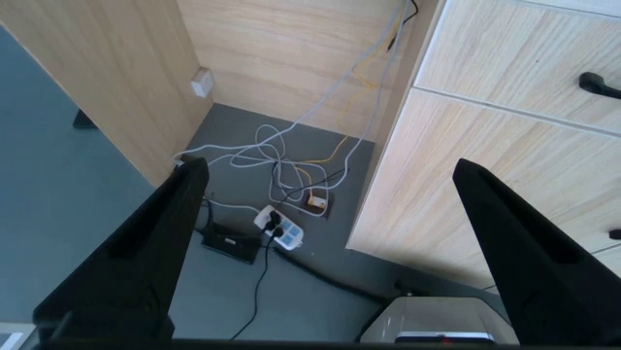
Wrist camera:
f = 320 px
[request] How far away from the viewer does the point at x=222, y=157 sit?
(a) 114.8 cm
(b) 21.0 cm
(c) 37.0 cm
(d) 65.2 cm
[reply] a
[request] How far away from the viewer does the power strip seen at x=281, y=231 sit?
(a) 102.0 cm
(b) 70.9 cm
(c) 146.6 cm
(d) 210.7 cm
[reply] a
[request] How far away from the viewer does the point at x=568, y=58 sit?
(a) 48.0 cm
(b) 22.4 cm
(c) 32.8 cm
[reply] c
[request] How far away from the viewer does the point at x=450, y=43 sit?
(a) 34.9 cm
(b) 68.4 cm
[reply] a
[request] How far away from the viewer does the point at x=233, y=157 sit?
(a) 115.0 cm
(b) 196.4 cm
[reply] a
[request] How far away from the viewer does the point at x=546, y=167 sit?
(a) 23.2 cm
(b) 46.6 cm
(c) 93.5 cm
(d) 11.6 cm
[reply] b
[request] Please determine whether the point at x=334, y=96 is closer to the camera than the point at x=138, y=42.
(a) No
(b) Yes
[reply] a
